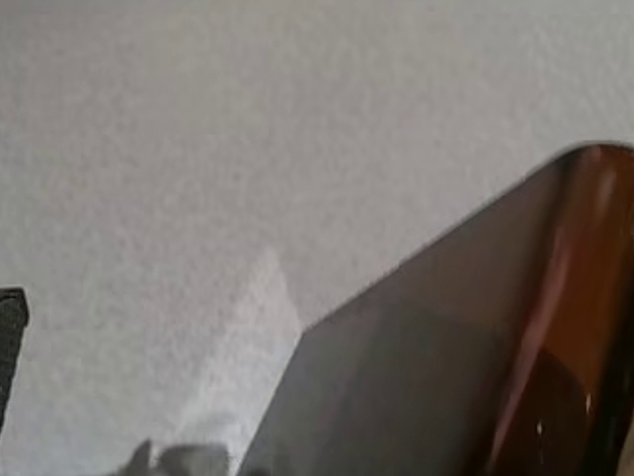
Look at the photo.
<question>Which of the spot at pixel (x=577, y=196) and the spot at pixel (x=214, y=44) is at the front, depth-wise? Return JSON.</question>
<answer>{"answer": "spot at pixel (x=577, y=196)"}</answer>
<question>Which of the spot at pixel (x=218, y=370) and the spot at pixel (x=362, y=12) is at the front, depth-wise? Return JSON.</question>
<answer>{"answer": "spot at pixel (x=218, y=370)"}</answer>
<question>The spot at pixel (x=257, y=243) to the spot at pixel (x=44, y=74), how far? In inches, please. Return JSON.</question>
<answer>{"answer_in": 10.0}</answer>
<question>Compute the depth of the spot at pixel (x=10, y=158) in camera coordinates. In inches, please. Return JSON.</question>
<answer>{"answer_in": 25.5}</answer>
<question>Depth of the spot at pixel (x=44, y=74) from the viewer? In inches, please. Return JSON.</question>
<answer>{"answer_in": 27.0}</answer>
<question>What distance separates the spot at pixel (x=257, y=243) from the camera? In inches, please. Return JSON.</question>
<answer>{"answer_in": 25.8}</answer>
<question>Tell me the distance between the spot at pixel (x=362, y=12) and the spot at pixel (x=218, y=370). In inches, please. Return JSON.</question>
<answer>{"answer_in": 15.3}</answer>
